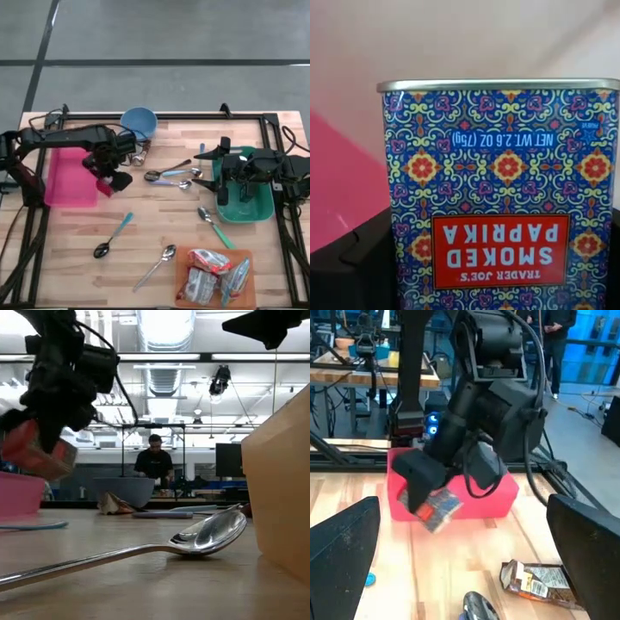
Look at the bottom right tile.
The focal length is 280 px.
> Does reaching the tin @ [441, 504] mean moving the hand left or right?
Left
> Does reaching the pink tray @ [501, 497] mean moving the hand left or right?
Right
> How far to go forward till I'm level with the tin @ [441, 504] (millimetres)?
265 millimetres
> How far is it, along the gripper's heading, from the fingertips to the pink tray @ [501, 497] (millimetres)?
381 millimetres
